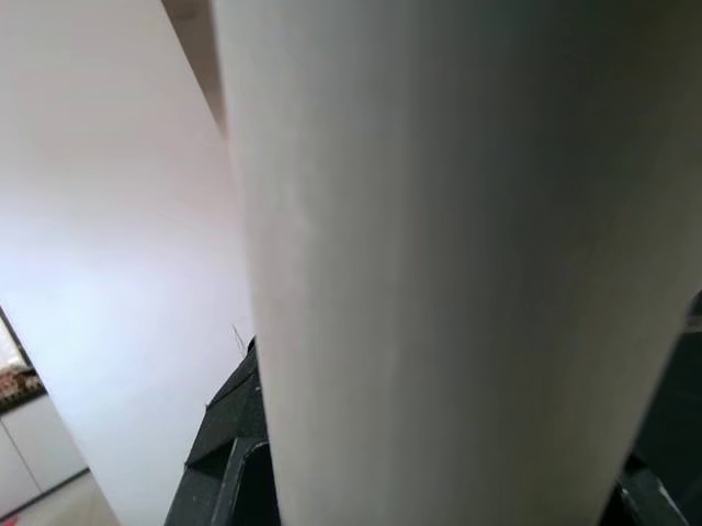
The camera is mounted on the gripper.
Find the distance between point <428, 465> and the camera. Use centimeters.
That's 5.6 cm.

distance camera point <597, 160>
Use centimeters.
It's 4.1 cm away.

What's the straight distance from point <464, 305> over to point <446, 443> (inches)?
That's roughly 0.8 in.

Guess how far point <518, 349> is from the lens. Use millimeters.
It's 48 mm away.

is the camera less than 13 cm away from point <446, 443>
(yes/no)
yes

